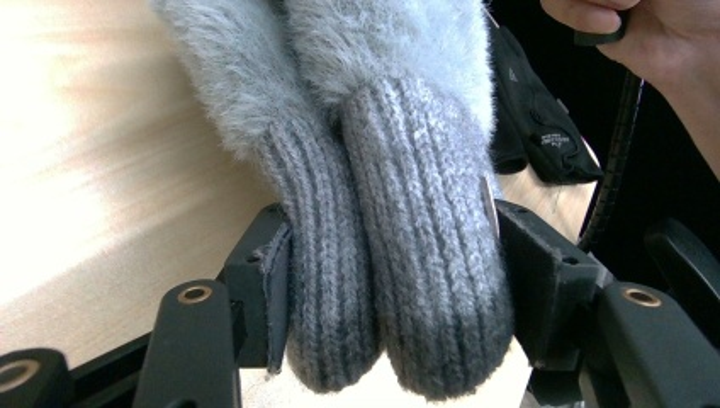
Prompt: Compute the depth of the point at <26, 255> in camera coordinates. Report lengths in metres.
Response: roughly 0.115 metres

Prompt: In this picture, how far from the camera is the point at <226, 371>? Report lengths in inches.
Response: roughly 1.9 inches

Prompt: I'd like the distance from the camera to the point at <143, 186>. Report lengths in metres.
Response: roughly 0.142 metres

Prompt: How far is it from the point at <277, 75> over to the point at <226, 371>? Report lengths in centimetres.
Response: roughly 6.7 centimetres

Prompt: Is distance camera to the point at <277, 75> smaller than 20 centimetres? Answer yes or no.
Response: yes

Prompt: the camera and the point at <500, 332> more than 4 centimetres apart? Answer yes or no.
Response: yes

